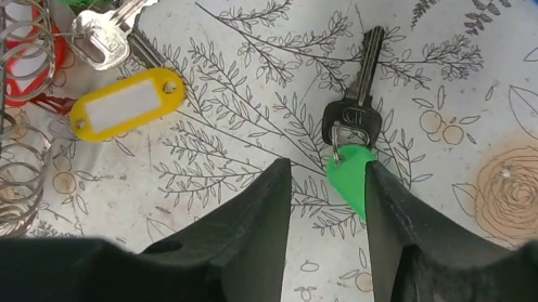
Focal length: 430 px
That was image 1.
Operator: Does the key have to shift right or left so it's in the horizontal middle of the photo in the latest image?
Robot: Left
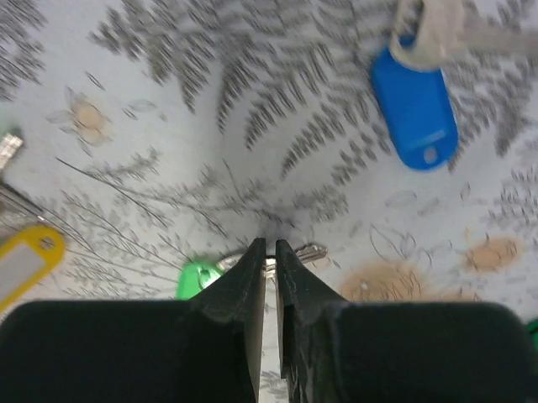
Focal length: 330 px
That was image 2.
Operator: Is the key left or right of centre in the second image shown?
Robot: Right
